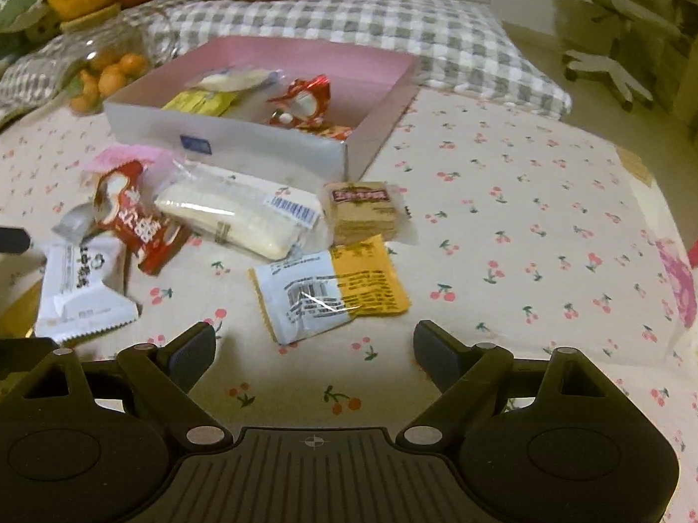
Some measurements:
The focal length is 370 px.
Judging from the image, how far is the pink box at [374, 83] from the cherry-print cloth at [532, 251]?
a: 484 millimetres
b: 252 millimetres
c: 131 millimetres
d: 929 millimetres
b
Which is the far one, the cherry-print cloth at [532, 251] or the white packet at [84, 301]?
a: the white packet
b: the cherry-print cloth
b
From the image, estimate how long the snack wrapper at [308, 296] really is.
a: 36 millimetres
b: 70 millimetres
b
